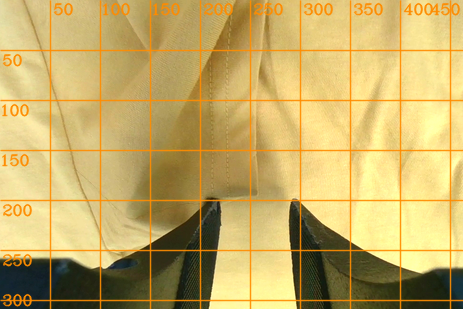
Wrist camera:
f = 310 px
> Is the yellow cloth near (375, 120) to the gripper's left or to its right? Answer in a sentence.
I'd say right.
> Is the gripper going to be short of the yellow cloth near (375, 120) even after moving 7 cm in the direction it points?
No
